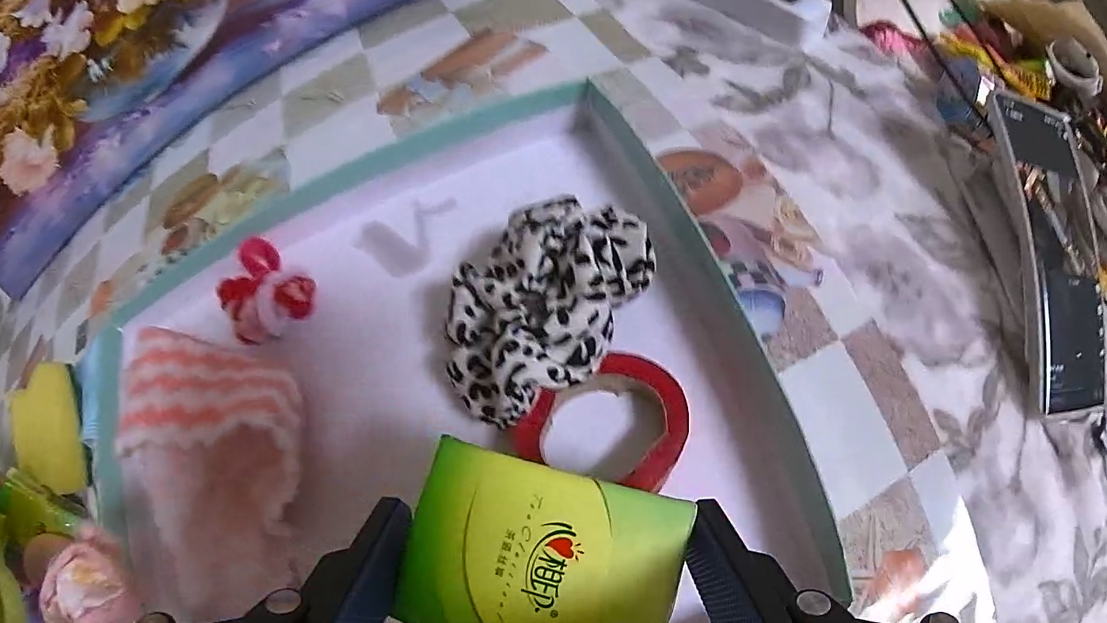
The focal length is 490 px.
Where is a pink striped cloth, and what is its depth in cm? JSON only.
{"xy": [208, 419], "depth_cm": 13.9}
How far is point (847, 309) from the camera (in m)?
0.172
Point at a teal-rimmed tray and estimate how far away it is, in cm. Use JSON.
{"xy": [698, 292], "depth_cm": 17.0}
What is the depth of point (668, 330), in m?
0.177
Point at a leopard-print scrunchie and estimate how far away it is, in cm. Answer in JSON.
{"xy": [550, 300], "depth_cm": 14.3}
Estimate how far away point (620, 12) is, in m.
0.246
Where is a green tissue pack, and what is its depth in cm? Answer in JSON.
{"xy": [545, 561], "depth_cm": 9.8}
